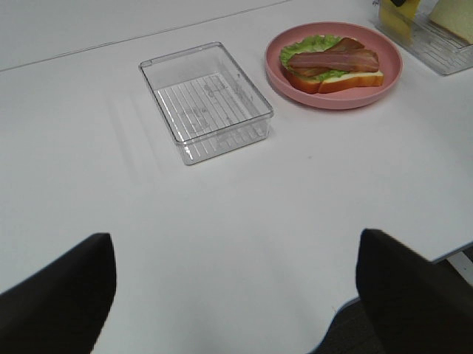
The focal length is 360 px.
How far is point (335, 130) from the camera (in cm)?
51.0
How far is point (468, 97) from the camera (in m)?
0.547
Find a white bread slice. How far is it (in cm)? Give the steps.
Location: (350, 80)
Edges: (320, 85), (383, 76)
Apparent size = sqrt((383 - 320)^2 + (85 - 76)^2) = 64 px
True size: about 9.6 cm
Distance from the camera = focal length * true size / apparent size = 360 * 9.6 / 64 = 54.0 cm
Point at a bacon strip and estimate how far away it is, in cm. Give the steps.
Location: (352, 59)
Edges: (291, 57), (378, 60)
Apparent size = sqrt((378 - 291)^2 + (60 - 57)^2) = 87 px
True size: about 12.9 cm
Distance from the camera = focal length * true size / apparent size = 360 * 12.9 / 87 = 53.4 cm
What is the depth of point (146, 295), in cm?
36.5
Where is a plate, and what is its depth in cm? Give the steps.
Location: (353, 97)
Edges: (265, 65), (402, 65)
Apparent size = 402 - 265 = 137 px
True size: about 20.5 cm
Distance from the camera = focal length * true size / apparent size = 360 * 20.5 / 137 = 53.9 cm
